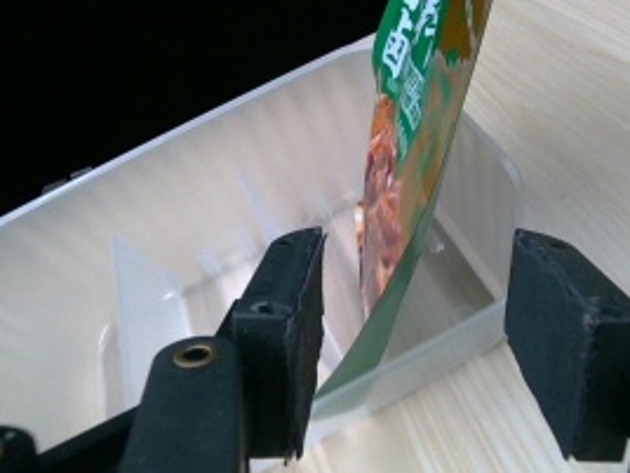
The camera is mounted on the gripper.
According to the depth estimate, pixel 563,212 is 265 mm from the camera.
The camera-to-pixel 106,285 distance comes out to 304 mm.
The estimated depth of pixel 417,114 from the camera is 169 mm.
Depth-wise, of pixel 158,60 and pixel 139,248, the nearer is pixel 139,248.
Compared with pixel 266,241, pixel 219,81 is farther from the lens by 475 mm.
